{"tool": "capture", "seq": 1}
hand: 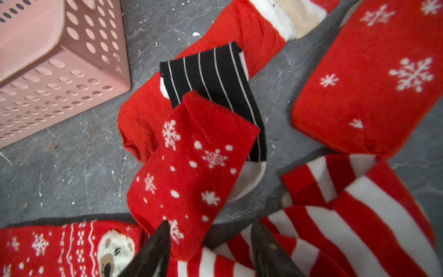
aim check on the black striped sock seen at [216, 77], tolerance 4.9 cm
No

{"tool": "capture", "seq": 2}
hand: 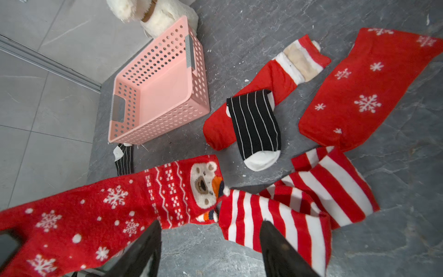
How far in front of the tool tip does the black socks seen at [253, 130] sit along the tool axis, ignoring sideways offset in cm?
19 cm more.

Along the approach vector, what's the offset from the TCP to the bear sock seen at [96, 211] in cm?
Something like 5 cm.

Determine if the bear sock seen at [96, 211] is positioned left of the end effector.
Yes

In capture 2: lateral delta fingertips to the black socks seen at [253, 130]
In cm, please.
7 cm right, more or less.

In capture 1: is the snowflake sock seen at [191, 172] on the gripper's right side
No

